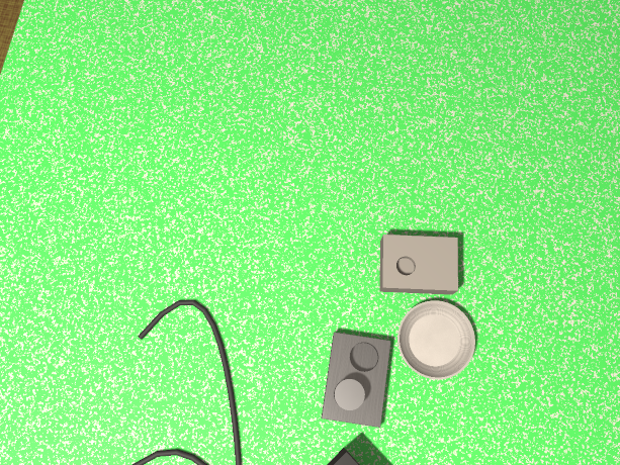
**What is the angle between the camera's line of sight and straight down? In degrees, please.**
13

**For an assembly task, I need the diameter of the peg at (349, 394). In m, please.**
0.03

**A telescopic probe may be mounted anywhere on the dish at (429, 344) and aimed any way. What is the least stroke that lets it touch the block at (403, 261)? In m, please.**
0.01

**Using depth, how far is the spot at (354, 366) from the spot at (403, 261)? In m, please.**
0.13

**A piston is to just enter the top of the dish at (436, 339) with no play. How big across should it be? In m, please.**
0.08

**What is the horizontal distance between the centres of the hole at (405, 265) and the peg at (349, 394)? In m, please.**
0.15

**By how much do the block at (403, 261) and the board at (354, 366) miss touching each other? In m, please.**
0.06

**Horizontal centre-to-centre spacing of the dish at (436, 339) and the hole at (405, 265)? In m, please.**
0.09

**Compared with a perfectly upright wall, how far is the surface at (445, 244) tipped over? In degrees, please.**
90

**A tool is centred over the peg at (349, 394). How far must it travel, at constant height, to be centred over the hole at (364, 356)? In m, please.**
0.04

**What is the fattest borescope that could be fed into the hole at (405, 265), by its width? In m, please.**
0.02

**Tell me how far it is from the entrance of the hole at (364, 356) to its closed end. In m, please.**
0.01

